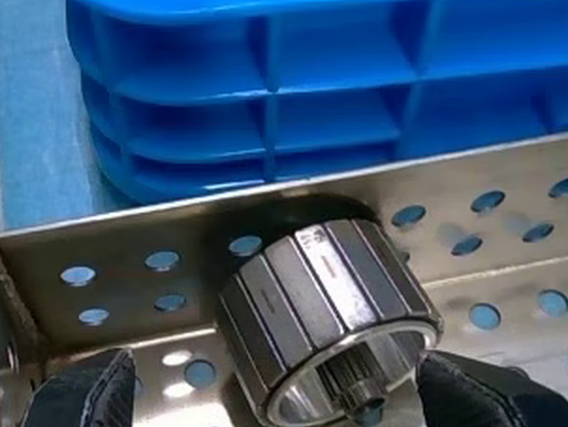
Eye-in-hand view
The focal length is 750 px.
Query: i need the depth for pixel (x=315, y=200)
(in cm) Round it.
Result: around 12 cm
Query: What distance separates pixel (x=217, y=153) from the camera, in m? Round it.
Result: around 0.14 m
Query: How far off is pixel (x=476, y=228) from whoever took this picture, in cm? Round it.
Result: around 14 cm
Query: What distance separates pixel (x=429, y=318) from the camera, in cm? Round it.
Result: around 12 cm
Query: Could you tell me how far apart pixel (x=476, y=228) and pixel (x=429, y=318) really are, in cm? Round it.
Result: around 3 cm
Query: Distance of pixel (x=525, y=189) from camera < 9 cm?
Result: nope
